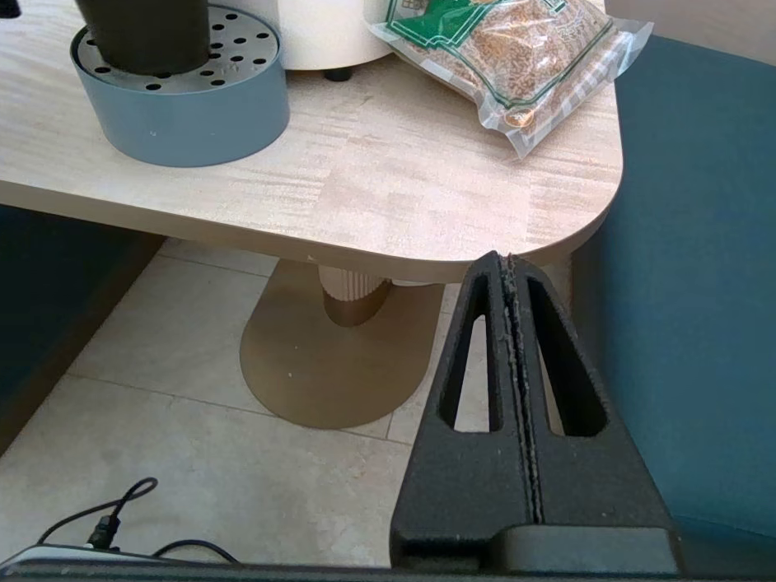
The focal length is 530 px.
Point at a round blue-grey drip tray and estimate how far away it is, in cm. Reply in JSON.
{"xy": [198, 118], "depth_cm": 31.0}
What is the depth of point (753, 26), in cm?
119.2
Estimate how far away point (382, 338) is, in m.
1.10
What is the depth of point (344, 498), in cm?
90.6
